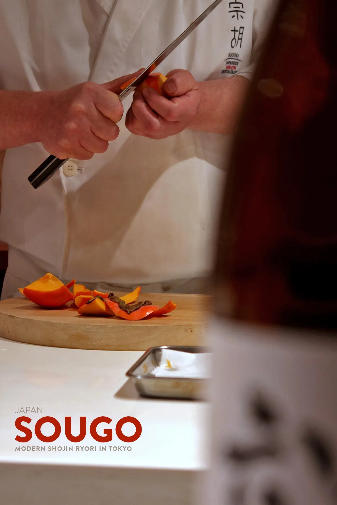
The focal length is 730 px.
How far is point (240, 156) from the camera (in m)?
0.712
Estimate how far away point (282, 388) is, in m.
0.655
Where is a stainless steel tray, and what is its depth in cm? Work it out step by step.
Position in the image: (166, 383)
Edges: (129, 369), (206, 386)
Apparent size = sqrt((206 - 129)^2 + (386 - 369)^2) = 79 px
Real size: about 11.0 cm
Distance from the camera = focal length * real size / apparent size = 730 * 11.0 / 79 = 101.6 cm
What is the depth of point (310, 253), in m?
0.671
